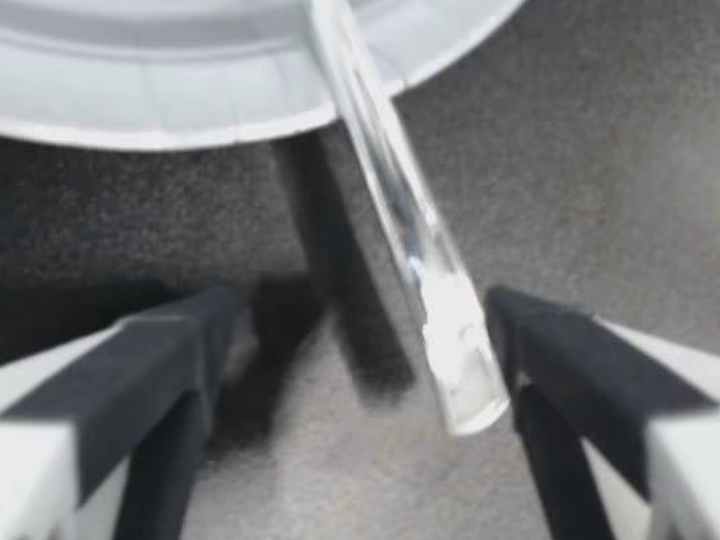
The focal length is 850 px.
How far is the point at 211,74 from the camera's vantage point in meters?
0.178

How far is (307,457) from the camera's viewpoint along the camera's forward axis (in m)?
0.193

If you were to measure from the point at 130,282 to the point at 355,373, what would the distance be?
0.183ft

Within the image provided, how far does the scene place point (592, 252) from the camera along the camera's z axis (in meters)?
0.228

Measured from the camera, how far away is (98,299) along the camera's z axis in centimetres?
17.4

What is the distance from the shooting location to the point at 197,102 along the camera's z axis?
175 mm

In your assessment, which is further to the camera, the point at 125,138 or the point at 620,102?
the point at 620,102

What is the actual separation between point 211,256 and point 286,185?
0.024 meters

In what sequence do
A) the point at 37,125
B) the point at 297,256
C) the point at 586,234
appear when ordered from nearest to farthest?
the point at 37,125 → the point at 297,256 → the point at 586,234

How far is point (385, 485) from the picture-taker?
0.201 meters

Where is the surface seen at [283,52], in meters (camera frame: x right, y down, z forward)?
(-0.017, -0.048, 0.186)

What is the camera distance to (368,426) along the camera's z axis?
0.199 m

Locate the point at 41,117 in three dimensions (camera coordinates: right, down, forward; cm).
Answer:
(-6.0, -2.9, 16.1)

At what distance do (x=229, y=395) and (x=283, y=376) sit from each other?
13 mm

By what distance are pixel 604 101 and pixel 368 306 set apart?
0.297 feet

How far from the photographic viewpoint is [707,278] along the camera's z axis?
24.6 centimetres

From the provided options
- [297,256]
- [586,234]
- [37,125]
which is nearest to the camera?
[37,125]

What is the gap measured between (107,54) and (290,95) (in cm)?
3.8

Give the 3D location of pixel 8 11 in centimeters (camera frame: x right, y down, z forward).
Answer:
(-6.8, -5.0, 16.5)

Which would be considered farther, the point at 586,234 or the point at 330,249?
the point at 586,234

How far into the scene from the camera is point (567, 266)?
0.735 feet

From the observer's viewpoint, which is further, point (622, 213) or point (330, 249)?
point (622, 213)
